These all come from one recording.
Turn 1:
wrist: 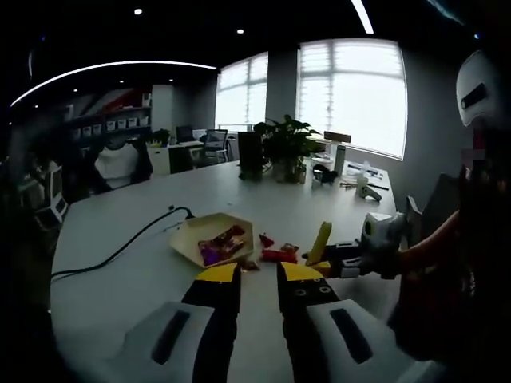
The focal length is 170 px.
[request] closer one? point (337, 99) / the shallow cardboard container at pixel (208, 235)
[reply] The shallow cardboard container at pixel (208, 235)
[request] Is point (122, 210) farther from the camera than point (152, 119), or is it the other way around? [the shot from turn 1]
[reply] Point (152, 119)
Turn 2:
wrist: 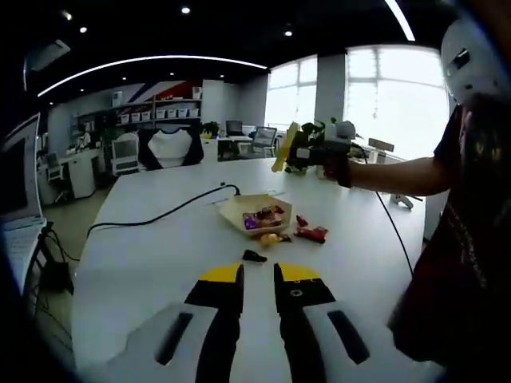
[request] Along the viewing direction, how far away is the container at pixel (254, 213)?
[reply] 47.9 cm
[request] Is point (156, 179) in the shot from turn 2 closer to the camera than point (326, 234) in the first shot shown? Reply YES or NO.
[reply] NO
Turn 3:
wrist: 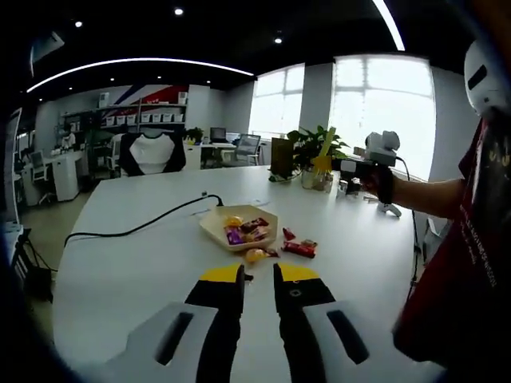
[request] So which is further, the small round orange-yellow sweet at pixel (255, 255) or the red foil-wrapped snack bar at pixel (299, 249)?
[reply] The red foil-wrapped snack bar
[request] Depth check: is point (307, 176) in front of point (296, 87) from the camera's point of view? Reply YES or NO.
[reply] YES
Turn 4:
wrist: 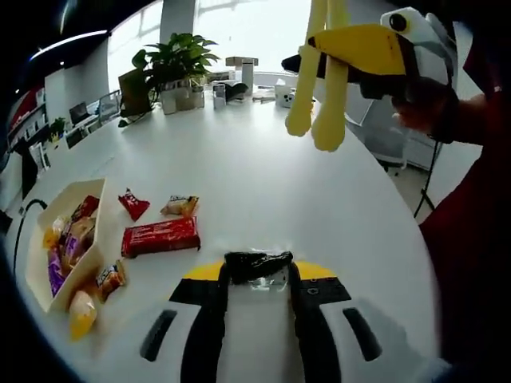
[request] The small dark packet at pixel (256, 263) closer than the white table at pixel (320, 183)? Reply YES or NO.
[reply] YES
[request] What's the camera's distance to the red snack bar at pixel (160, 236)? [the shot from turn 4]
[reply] 12.2 cm
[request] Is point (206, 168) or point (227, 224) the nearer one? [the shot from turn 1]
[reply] Point (227, 224)
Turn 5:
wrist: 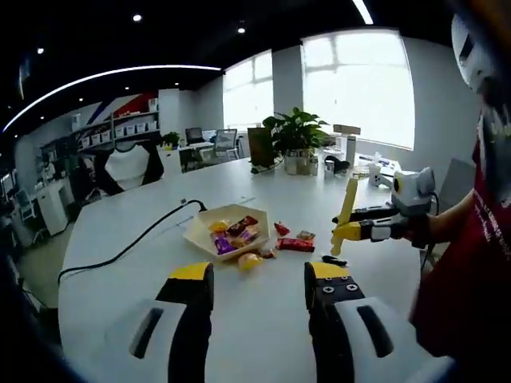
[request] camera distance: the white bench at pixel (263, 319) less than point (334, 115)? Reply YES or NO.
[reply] YES
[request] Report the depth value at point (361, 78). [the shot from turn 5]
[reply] 164.3 cm
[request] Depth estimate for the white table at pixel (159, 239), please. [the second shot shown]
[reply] 34.8 cm
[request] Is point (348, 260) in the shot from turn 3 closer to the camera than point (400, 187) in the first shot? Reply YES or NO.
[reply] YES
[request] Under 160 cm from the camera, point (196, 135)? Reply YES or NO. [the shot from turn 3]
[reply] NO
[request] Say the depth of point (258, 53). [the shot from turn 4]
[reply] 162.0 cm
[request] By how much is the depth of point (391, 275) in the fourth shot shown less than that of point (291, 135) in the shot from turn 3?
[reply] 86.2 cm
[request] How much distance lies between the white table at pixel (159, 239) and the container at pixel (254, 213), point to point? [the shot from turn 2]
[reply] 27.0 cm
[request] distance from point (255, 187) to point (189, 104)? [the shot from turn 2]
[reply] 471.0 cm
